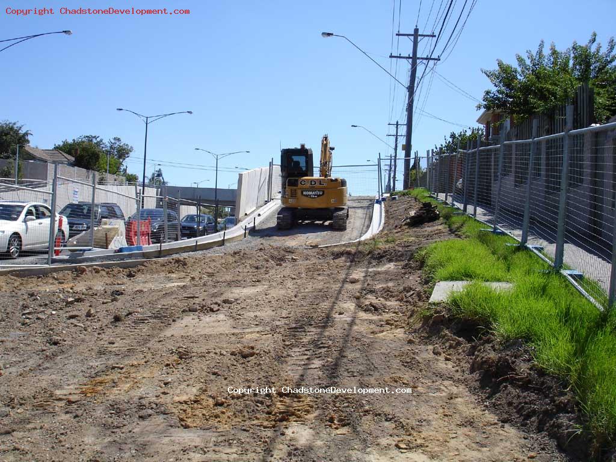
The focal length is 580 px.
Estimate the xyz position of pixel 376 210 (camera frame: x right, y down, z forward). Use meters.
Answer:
(2.84, -0.83, 23.94)

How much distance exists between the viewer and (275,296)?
29.3 ft

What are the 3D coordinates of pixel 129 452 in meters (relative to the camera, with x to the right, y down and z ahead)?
(-1.28, 1.59, 4.16)

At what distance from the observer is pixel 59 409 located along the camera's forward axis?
4988mm

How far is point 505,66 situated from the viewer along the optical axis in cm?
2159

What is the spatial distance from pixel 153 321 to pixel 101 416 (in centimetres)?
307

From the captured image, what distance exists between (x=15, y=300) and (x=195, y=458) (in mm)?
6435

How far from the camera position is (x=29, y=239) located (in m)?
13.8

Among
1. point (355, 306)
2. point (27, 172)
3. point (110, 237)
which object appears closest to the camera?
point (355, 306)

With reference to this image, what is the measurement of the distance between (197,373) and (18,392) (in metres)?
1.64

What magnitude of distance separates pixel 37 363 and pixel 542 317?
525 cm

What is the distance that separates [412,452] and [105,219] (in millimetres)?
13933

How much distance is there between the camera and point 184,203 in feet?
84.9

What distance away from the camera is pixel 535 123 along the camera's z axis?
1048 centimetres

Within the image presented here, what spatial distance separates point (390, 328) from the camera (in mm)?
6777

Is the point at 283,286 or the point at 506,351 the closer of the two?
the point at 506,351

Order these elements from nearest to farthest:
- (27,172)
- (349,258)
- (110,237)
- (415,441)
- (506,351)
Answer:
(415,441) → (506,351) → (349,258) → (110,237) → (27,172)

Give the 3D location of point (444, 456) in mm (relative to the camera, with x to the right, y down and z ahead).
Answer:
(924, 1532, 3930)

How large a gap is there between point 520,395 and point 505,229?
22.6ft

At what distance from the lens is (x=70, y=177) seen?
4000 cm

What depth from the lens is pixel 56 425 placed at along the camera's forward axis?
15.3ft

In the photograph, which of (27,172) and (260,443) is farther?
(27,172)

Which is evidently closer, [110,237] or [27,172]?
[110,237]
